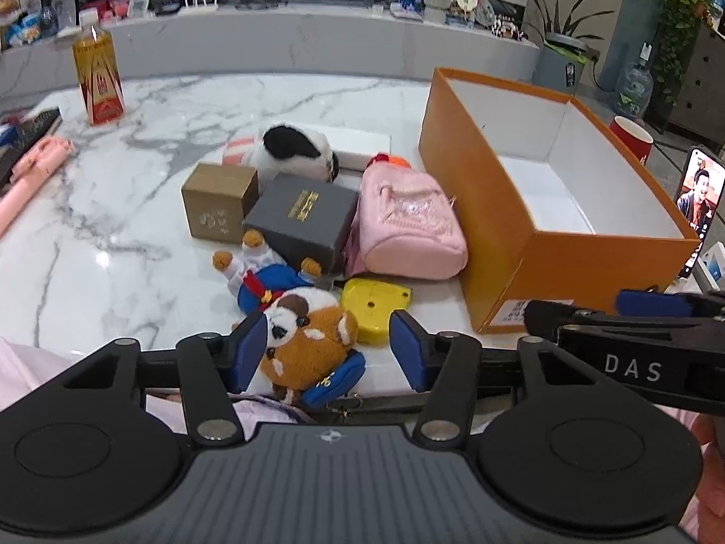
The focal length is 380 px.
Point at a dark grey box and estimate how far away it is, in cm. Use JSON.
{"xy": [304, 217], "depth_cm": 29.8}
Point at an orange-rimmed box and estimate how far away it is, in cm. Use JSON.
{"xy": [562, 217], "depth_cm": 41.8}
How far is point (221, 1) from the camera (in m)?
1.69
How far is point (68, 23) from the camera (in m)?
1.58
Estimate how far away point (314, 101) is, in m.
0.59
